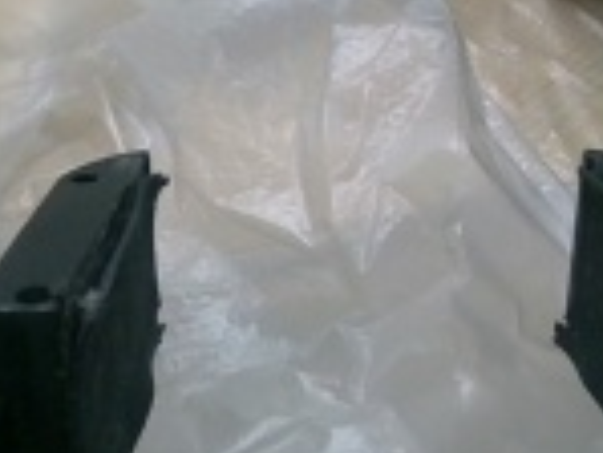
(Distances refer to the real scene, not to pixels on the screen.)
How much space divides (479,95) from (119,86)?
0.085 m

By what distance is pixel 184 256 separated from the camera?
0.178 meters

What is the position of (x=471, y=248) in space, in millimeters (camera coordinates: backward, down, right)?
(-189, 4, 36)

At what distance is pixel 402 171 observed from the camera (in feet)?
0.645

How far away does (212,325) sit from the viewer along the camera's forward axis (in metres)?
0.171

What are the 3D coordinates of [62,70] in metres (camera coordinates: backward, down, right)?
(-0.203, -0.037, -0.056)

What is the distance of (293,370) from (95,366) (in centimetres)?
9.8

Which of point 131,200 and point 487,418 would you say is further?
point 487,418

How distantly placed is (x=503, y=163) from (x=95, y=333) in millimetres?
139

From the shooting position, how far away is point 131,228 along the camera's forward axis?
0.085 m

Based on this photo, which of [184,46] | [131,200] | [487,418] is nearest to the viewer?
[131,200]

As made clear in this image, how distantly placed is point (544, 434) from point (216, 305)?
66 millimetres

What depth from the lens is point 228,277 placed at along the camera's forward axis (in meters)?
0.177

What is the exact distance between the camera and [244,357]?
0.169m

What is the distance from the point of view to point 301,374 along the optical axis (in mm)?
169

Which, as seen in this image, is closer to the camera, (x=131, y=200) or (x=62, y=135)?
(x=131, y=200)

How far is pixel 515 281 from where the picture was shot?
18.4 cm
